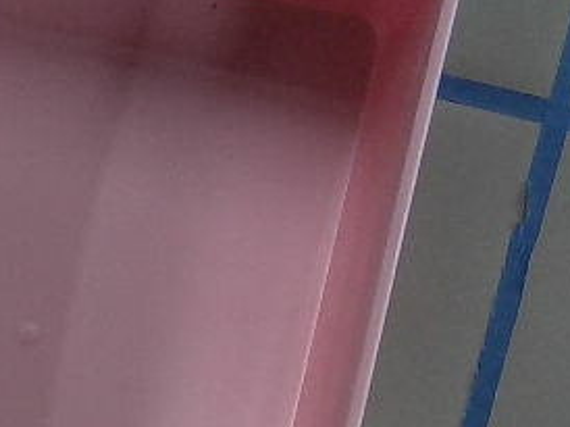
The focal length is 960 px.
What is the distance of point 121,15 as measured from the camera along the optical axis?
389 millimetres

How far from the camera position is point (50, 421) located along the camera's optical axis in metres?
0.380

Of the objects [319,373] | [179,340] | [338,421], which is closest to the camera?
[338,421]

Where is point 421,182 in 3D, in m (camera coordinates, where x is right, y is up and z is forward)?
(0.054, 0.012, 0.395)

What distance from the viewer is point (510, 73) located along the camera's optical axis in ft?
1.309

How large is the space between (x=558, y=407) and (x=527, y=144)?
0.346 feet

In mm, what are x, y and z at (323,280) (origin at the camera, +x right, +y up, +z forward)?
(15, -27, 389)

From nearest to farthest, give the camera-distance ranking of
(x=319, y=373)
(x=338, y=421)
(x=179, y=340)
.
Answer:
1. (x=338, y=421)
2. (x=319, y=373)
3. (x=179, y=340)

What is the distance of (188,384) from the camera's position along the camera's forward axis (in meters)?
0.384

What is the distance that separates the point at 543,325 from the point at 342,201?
0.310ft

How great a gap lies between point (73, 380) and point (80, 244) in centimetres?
5.5

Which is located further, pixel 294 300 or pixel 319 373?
pixel 294 300

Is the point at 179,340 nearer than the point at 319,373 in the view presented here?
No

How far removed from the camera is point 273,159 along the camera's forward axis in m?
0.390

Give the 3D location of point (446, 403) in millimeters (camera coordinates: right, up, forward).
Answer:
(64, -76, 391)

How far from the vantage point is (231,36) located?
1.284 feet

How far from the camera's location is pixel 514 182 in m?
0.397

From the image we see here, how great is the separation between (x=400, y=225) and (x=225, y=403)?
13.2 cm

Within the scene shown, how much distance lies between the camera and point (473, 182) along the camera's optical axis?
1.299ft

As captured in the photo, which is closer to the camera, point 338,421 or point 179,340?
point 338,421

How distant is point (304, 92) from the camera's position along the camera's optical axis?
15.43 inches

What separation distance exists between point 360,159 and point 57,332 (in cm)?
13.9

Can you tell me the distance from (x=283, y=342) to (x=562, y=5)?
0.174 m
